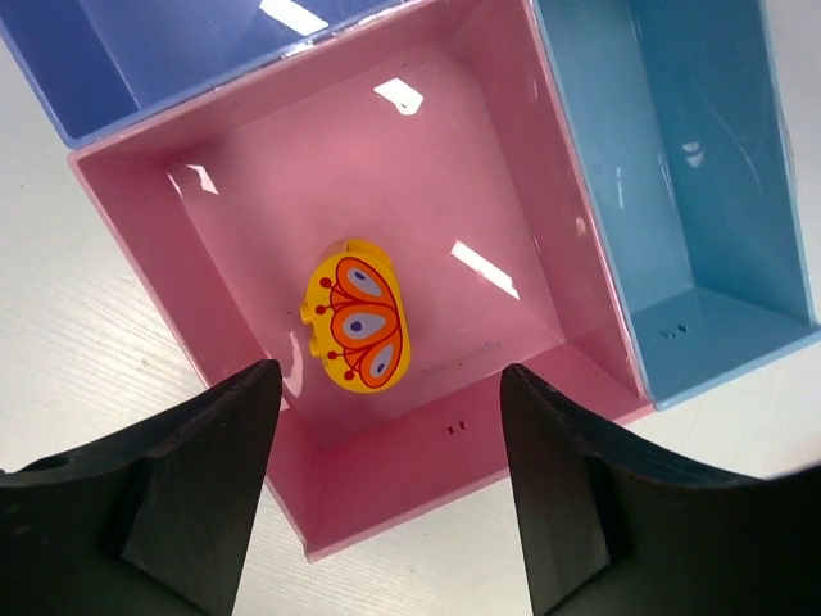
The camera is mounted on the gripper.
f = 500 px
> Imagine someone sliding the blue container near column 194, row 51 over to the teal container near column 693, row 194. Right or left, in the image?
Right
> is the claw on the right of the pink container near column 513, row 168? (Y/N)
N
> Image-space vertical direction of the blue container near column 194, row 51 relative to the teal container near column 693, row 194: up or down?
Up
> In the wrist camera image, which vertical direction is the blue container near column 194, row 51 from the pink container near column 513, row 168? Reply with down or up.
Up
